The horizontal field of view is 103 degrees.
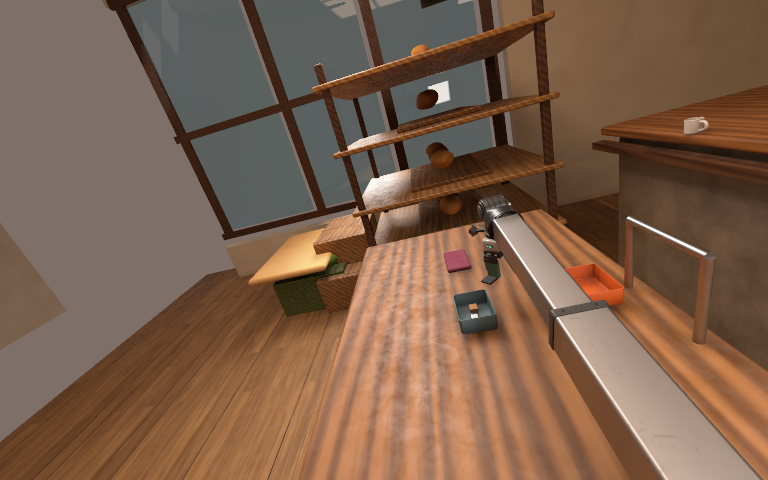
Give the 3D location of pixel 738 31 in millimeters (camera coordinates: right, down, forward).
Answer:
(3286, -1932, 2859)

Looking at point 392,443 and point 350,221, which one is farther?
point 350,221

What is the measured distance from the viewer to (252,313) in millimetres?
3167

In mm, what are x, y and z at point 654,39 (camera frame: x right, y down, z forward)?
(2565, -1902, 2926)

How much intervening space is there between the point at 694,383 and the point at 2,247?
7127 millimetres

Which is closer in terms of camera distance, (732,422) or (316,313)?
(732,422)

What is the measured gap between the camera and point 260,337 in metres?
2.71

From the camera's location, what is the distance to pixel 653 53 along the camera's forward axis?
2.97m

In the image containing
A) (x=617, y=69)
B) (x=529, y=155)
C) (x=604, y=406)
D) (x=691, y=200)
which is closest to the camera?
(x=604, y=406)

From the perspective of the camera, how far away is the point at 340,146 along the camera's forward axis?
206.6 cm

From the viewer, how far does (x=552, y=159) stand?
6.579ft

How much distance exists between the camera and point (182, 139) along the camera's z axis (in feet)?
11.73

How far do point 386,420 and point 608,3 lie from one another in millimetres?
3954

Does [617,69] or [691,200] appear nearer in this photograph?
[691,200]

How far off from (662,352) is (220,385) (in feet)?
8.34

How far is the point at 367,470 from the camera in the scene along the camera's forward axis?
1.915 ft

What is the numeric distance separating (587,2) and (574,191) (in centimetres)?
179.5

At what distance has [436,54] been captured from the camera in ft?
5.97

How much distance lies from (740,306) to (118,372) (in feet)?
14.06

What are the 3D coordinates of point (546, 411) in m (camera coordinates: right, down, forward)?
(0.314, 0.331, 0.595)

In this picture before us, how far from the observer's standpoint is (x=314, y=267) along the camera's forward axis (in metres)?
2.59

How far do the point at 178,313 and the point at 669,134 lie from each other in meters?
4.58

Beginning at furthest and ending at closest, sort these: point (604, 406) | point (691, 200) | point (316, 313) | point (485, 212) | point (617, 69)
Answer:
point (617, 69)
point (316, 313)
point (691, 200)
point (485, 212)
point (604, 406)
